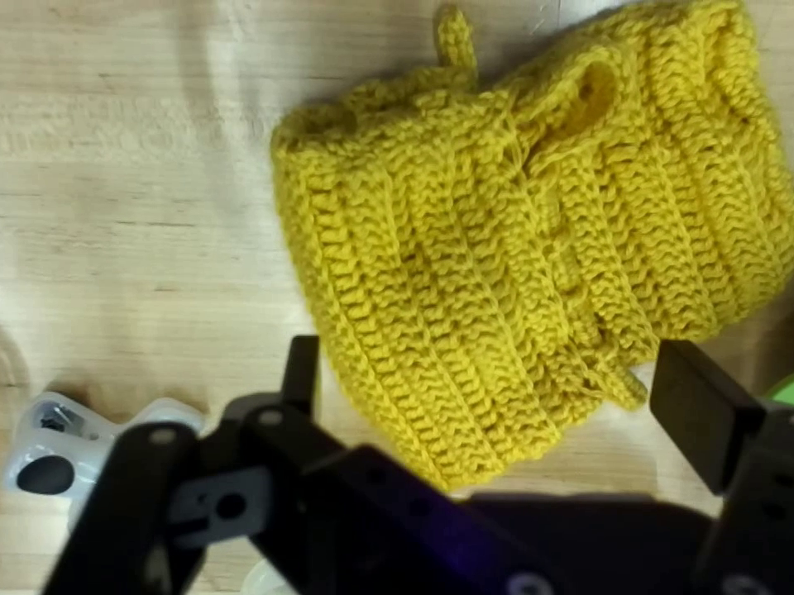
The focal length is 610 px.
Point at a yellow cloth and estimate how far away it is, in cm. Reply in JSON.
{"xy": [495, 248], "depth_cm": 23.1}
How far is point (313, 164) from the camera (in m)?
0.213
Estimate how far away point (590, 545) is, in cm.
8.6
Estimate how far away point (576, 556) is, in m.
0.084
